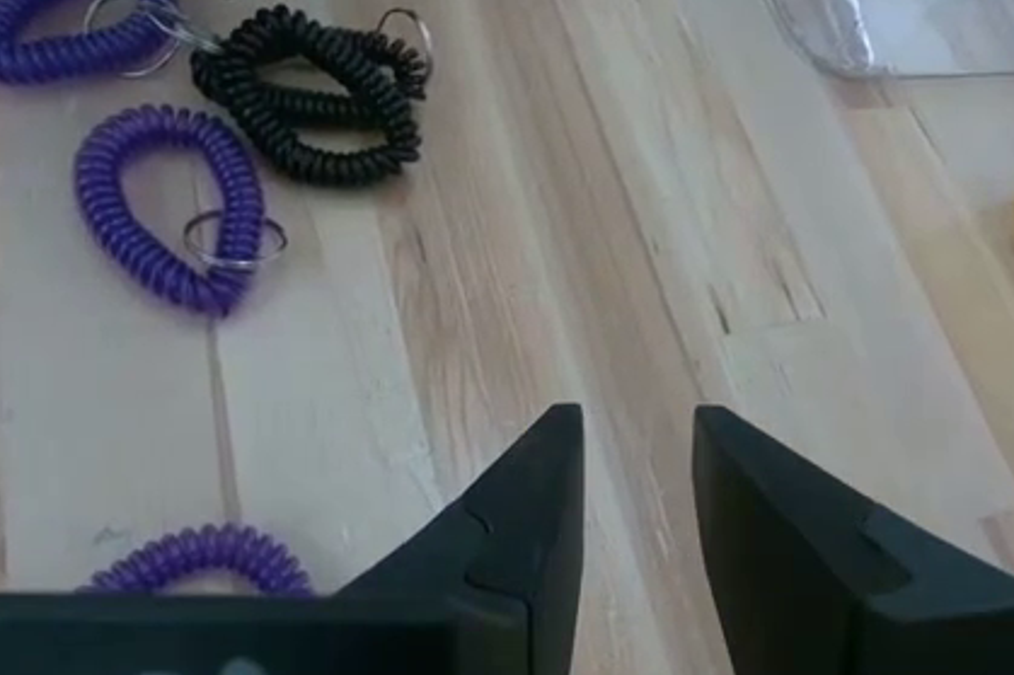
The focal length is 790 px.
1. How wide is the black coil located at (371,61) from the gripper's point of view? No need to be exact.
roughly 4 cm
